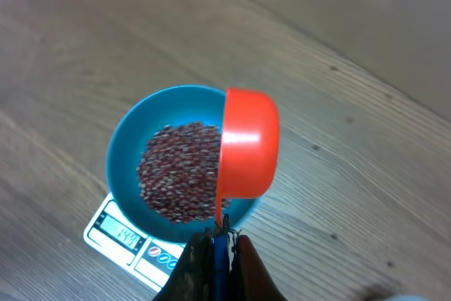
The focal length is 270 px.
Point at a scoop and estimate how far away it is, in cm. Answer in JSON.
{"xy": [250, 120], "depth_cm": 13.3}
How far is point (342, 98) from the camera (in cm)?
41.8
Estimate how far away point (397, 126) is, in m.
0.412
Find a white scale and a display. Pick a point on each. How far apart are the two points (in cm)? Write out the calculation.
White scale: pixel (146, 256), depth ≈ 33.5 cm
Display: pixel (128, 237), depth ≈ 34.0 cm
Gap in the image plane ≈ 3.2 cm
Depth gap = 34.0 − 33.5 = 0.5 cm
Distance = √(gap in the image plane² + depth gap²) = √(3.2² + 0.5²) = 3.2 cm
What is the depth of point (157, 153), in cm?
33.1
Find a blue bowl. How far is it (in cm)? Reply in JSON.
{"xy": [182, 104], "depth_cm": 32.4}
